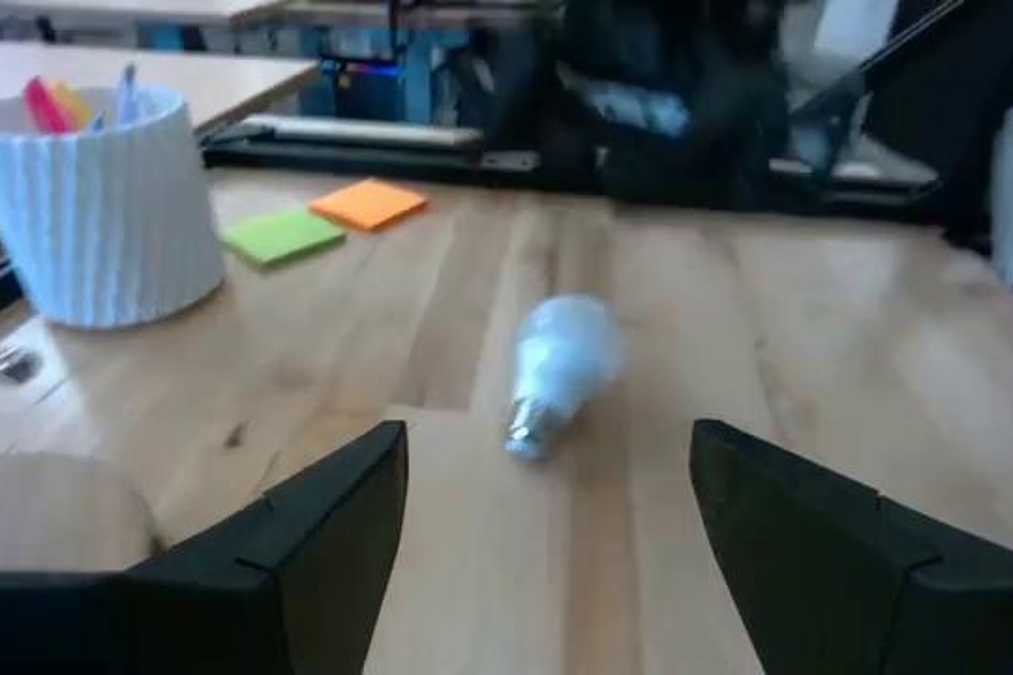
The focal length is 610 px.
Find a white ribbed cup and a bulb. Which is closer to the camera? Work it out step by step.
White ribbed cup: pixel (96, 199), depth ~ 33.3 cm
Bulb: pixel (571, 340), depth ~ 30.2 cm
Depths: 30.2 < 33.3
Closer: bulb
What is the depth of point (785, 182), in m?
0.59
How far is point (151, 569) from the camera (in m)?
0.06
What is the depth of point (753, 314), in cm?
43.0
